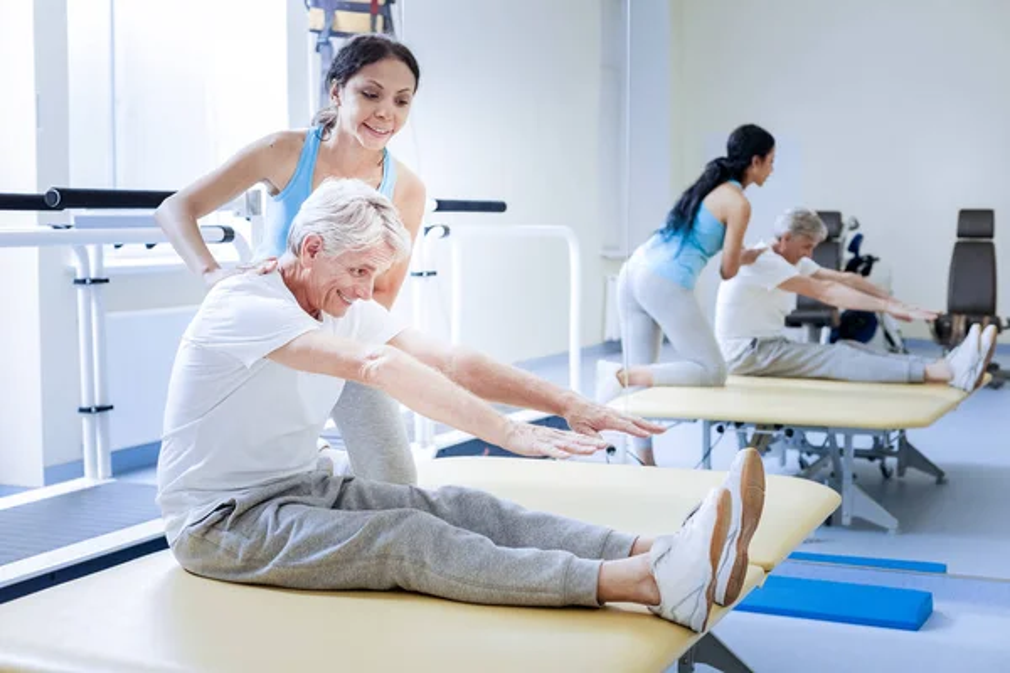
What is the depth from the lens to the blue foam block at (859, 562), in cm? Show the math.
Edges: (789, 556), (947, 568)
True size parallel to the image plane ≈ 37.7 cm
Size in the image = √((947 - 789)² + (568 - 556)²) = 158 px
Focal length ≈ 1320 px
Distance from the camera = focal length · true size / size in the image = 1320 · 37.7 / 158 = 315.0 cm
